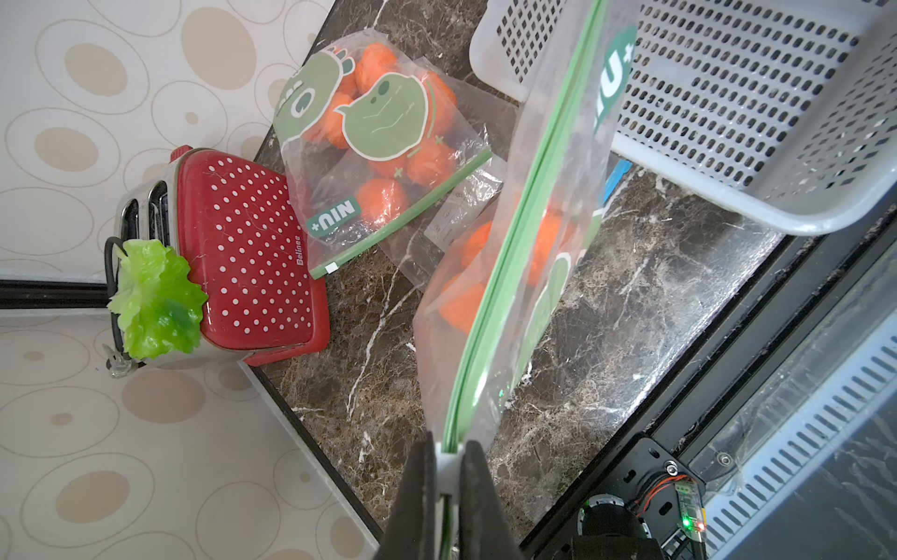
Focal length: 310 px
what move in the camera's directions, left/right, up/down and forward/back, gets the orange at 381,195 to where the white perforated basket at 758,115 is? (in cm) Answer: right 40, up 6 and back 7
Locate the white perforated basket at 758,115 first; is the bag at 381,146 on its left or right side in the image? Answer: left
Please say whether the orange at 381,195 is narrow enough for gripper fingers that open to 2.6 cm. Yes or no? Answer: No.
